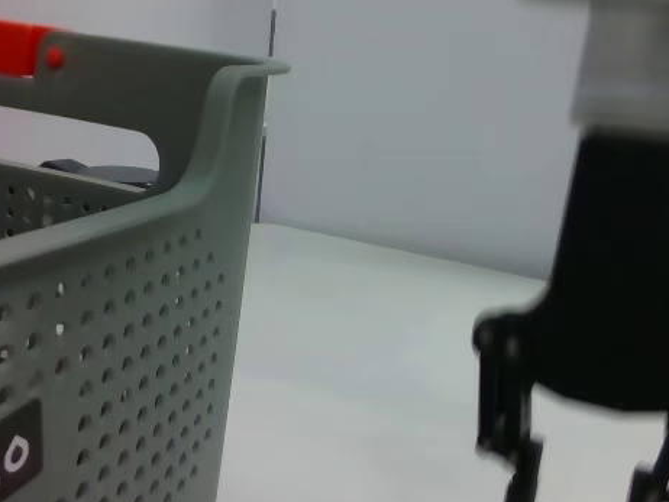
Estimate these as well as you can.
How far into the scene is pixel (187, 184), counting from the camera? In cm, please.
Roughly 26.6 cm from the viewpoint.
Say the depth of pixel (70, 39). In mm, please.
The camera is 375 mm from pixel (70, 39).
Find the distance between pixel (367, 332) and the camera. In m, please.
About 0.603 m.
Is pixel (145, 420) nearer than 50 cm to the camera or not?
Yes
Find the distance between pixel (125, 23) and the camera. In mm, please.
That's 625 mm.
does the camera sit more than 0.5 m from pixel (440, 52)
Yes
